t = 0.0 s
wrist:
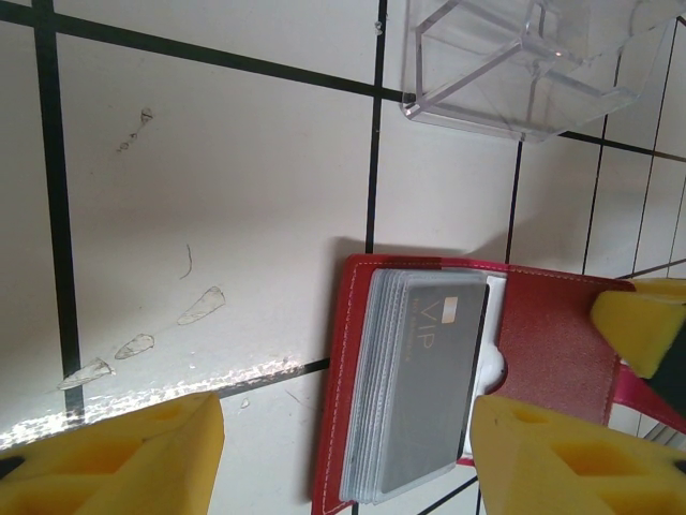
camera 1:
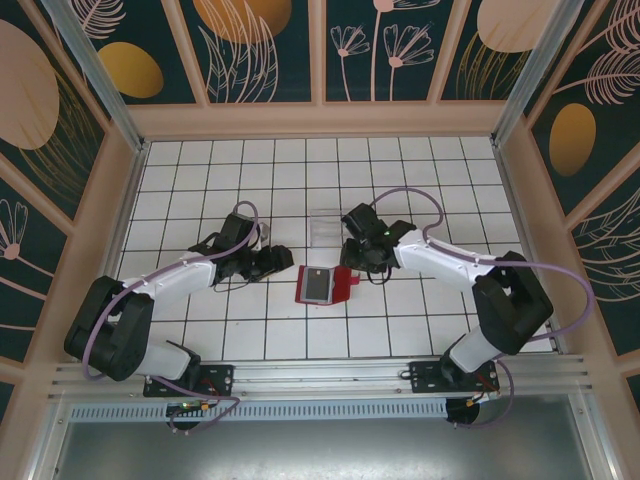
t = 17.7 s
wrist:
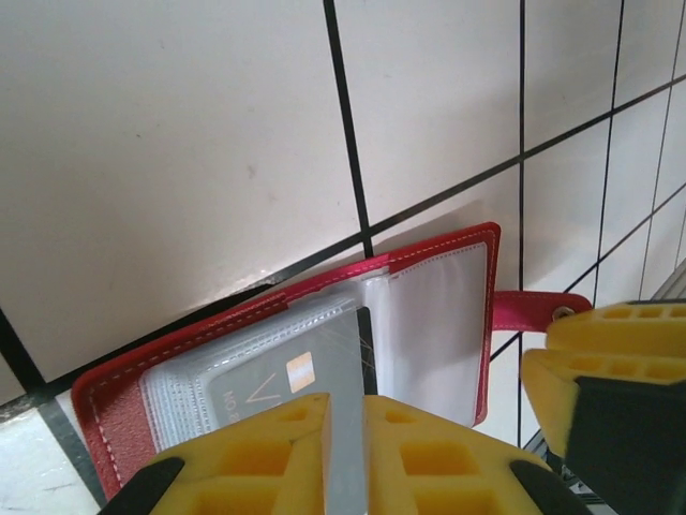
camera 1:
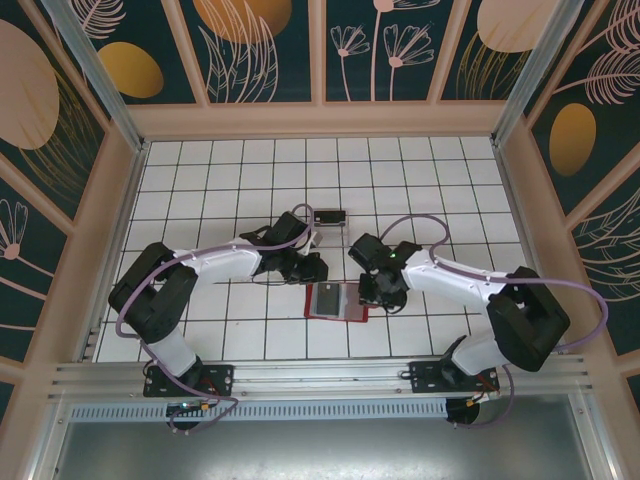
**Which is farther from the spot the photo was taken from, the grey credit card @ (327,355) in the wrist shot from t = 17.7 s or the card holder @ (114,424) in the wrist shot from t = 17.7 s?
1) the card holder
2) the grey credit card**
2) the grey credit card

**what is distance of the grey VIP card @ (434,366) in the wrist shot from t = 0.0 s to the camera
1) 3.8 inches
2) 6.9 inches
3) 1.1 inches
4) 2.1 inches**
2) 6.9 inches

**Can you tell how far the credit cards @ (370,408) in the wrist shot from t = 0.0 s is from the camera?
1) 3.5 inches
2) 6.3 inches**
2) 6.3 inches

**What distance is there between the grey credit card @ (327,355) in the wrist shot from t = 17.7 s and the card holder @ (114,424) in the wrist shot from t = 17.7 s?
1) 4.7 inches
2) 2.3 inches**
2) 2.3 inches

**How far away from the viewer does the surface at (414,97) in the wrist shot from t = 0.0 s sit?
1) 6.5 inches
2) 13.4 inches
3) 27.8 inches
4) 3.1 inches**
1) 6.5 inches

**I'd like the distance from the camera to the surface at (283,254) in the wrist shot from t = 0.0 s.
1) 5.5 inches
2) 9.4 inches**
1) 5.5 inches

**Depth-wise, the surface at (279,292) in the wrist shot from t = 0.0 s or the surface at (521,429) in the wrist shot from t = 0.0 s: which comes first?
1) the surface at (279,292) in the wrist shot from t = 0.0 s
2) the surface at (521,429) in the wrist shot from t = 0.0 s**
2) the surface at (521,429) in the wrist shot from t = 0.0 s

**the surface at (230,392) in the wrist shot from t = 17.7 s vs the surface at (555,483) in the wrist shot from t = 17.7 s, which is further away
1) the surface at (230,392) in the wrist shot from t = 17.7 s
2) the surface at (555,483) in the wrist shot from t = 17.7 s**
1) the surface at (230,392) in the wrist shot from t = 17.7 s

